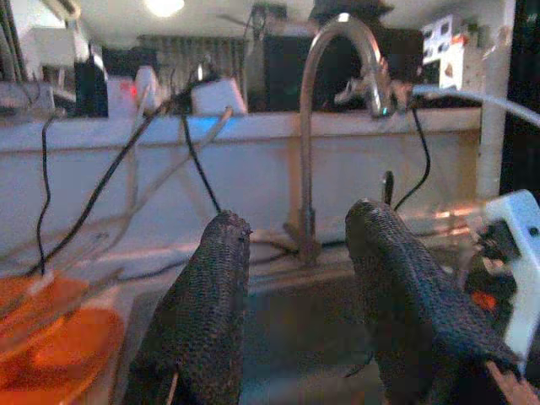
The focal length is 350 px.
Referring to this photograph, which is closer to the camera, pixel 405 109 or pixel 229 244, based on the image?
pixel 229 244

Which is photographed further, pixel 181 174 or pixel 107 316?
pixel 181 174

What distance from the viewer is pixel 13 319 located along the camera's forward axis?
0.341 metres

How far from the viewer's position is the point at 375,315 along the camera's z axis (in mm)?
77

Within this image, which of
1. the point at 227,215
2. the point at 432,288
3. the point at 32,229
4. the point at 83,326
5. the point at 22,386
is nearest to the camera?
the point at 432,288

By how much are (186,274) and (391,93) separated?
0.313m

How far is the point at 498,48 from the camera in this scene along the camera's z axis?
0.513 metres

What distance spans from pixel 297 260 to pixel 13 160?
16.41 inches

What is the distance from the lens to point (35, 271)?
1.438 feet

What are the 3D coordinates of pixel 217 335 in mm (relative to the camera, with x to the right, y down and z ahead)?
(-10, 23, 60)

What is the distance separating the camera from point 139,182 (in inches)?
19.33

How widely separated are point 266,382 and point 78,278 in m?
0.308

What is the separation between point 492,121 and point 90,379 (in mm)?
636

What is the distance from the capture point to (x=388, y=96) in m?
0.325

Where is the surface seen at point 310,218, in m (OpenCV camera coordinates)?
(0.060, 0.022, 0.531)

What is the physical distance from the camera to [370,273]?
8.2 cm

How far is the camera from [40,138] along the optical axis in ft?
1.405

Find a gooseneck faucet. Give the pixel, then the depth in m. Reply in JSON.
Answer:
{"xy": [306, 126], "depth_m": 0.493}
